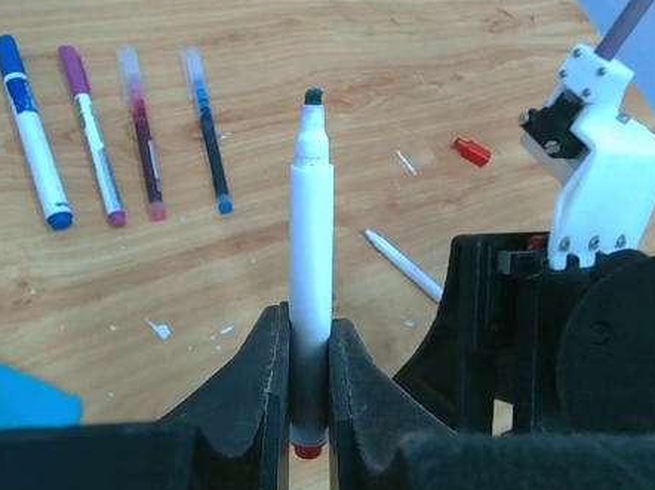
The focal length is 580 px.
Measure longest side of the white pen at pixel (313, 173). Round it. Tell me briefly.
around 0.08 m
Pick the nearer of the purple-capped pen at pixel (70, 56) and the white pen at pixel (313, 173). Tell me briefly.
the white pen
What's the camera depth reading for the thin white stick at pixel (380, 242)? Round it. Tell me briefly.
About 0.44 m.
